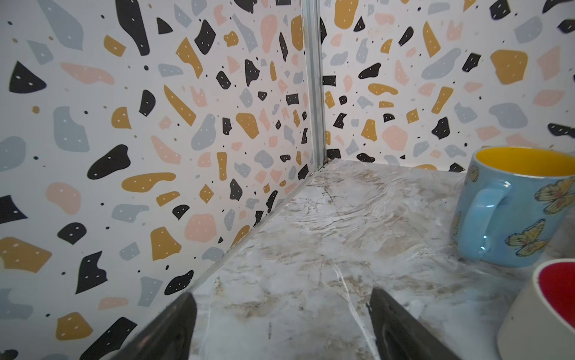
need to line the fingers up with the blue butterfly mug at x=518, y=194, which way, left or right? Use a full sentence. Relative to my fingers, the blue butterfly mug at x=518, y=194 is on my right.
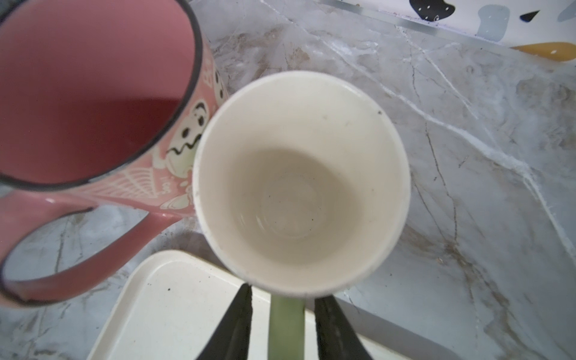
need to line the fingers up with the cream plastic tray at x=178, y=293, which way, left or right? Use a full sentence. Relative to my fingers, the cream plastic tray at x=178, y=293 is on my left.
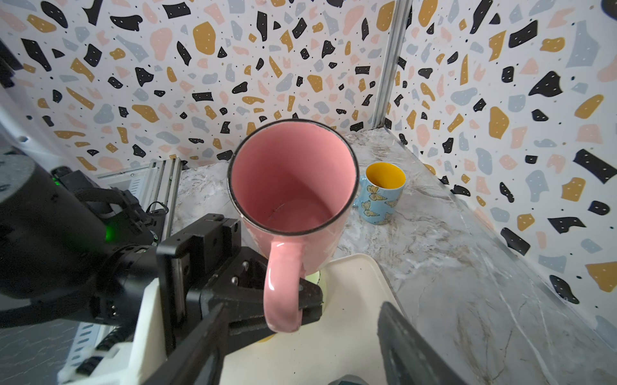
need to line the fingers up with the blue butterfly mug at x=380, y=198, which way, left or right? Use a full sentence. Relative to my fingers, the blue butterfly mug at x=380, y=198 is on my right.
